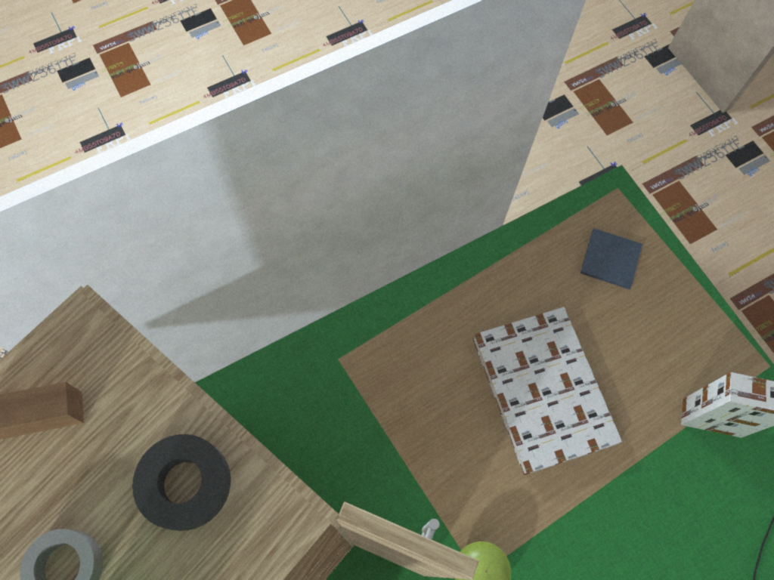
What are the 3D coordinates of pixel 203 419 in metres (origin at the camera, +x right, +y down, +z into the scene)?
(-0.143, 0.101, 0.571)

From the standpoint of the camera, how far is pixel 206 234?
4.067 feet

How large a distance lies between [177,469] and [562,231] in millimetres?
882

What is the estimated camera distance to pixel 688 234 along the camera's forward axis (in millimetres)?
2036

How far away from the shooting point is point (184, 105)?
2.163 meters

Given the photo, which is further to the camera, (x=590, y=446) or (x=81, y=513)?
(x=590, y=446)

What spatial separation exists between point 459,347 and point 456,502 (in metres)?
0.244

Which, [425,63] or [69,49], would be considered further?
[69,49]

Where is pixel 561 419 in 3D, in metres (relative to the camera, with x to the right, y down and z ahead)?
(0.268, 0.199, 1.126)

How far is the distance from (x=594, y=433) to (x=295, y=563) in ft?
2.296

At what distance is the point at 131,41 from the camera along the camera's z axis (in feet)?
7.357

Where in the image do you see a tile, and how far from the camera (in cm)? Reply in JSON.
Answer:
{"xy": [611, 258], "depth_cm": 124.2}

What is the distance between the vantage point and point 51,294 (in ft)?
3.796

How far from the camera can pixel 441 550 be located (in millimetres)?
539

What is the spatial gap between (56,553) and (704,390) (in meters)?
0.902

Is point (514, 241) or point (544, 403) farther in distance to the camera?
point (514, 241)

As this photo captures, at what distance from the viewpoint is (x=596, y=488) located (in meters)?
1.113

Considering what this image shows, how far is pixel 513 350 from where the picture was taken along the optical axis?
1165mm
